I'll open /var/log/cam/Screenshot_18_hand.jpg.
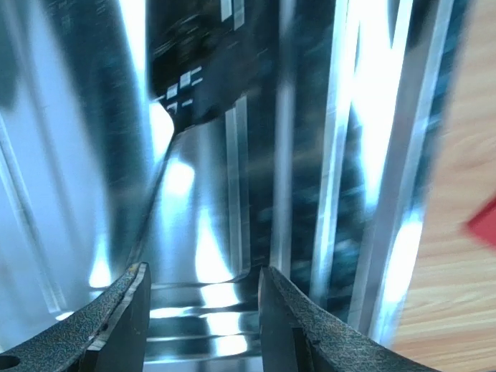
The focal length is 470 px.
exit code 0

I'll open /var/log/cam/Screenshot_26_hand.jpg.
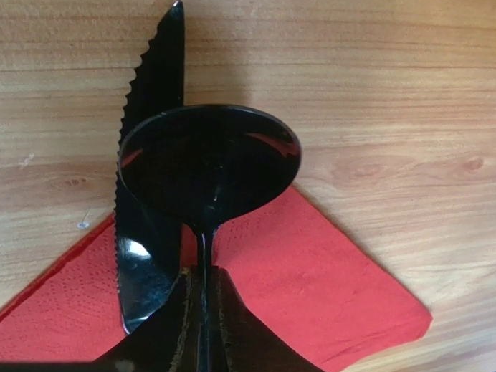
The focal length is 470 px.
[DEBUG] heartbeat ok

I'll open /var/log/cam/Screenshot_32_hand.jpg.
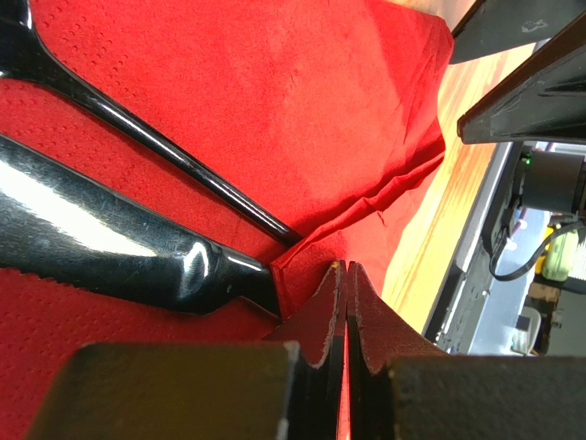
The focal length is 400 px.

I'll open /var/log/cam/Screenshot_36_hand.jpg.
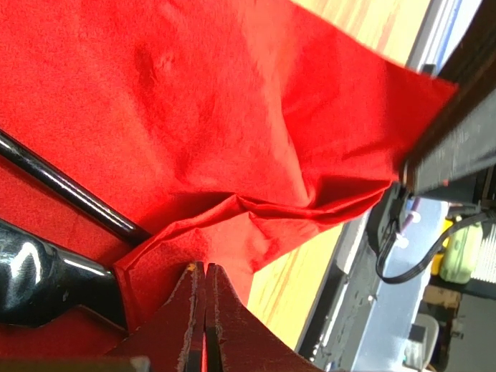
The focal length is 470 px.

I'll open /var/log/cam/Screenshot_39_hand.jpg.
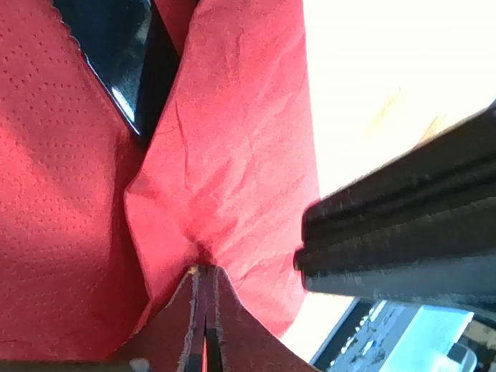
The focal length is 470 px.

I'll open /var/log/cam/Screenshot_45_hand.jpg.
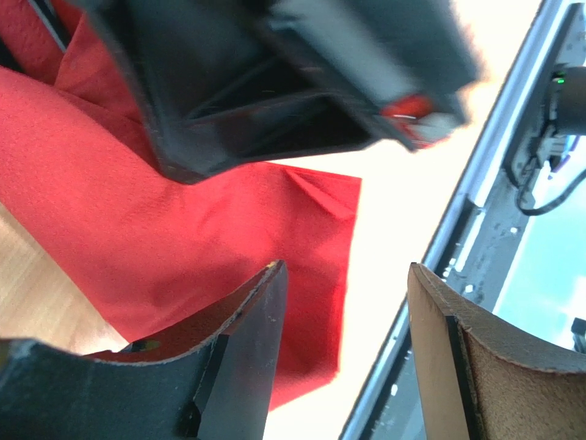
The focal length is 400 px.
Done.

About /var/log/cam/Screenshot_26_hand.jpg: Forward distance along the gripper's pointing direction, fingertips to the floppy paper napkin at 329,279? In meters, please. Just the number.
0.018

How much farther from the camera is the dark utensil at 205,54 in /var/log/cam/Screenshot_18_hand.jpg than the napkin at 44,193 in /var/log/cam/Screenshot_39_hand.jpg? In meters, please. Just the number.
0.091

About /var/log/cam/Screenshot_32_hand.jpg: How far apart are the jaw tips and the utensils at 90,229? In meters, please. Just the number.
0.090

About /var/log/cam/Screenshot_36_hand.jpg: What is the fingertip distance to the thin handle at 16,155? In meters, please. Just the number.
0.075

